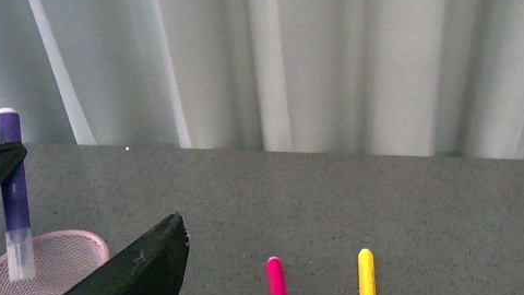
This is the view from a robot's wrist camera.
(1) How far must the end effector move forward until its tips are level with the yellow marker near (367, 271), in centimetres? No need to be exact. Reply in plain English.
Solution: The forward distance from the fingertips along the tool axis to the yellow marker near (367, 271) is 23 cm.
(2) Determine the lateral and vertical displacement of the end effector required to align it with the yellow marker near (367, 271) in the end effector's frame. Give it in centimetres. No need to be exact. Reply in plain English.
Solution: Aligning the claw with the yellow marker near (367, 271) in gripper coordinates takes 4 cm right and 27 cm down.
